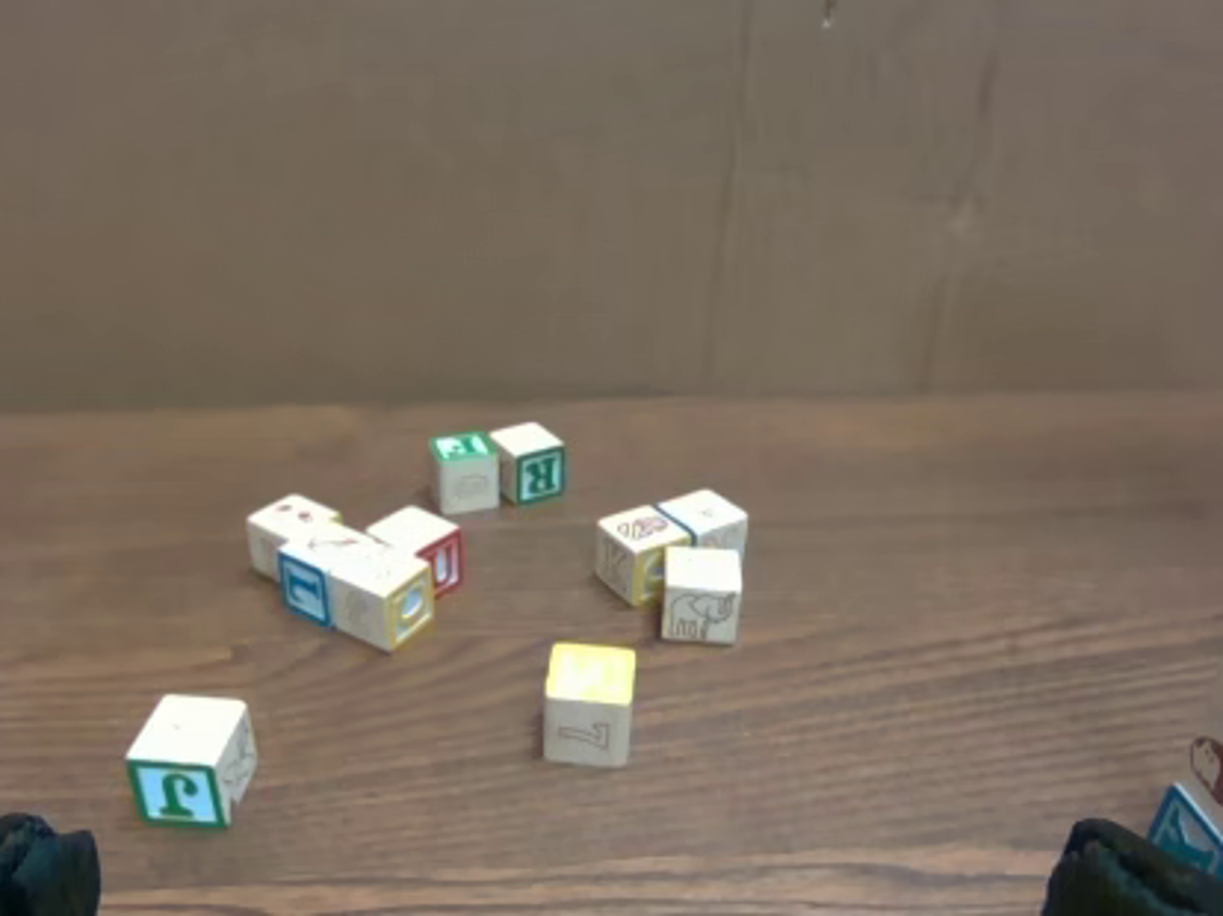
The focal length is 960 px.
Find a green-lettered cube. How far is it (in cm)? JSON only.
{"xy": [193, 752], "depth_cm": 30.1}
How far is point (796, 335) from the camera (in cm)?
61.9
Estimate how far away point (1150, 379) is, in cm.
64.9
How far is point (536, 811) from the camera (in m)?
0.321
